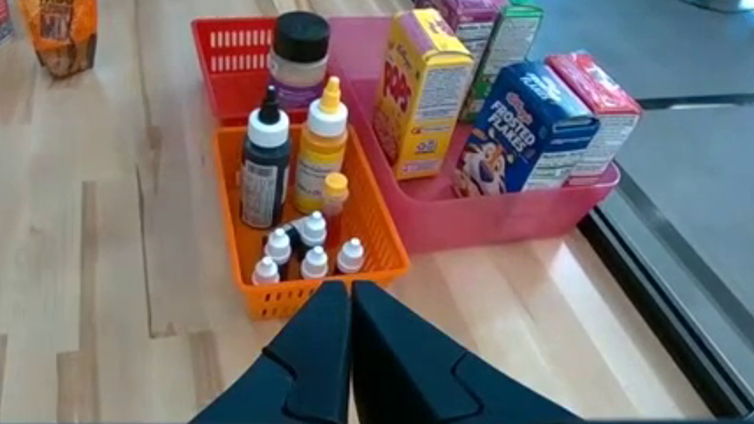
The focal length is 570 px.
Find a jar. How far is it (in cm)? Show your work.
Location: (299, 48)
Endpoints: (293, 107), (301, 12)
Size in pixels = √((301 - 293)² + (107 - 12)²) = 95 px
Actual size ≈ 7.4 cm
Distance from the camera = focal length · actual size / size in pixels = 570 · 7.4 / 95 = 44.4 cm
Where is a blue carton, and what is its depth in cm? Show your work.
Location: (533, 131)
Endpoints: (502, 192), (558, 80)
Size in pixels = √((558 - 502)² + (192 - 80)²) = 125 px
Actual size ≈ 8.8 cm
Distance from the camera = focal length · actual size / size in pixels = 570 · 8.8 / 125 = 40.1 cm
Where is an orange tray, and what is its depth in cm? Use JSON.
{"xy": [276, 301], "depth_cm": 37.2}
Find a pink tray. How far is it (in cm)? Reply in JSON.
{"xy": [443, 222], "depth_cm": 42.2}
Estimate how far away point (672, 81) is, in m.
2.362
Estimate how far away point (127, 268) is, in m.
0.412
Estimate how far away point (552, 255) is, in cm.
46.4
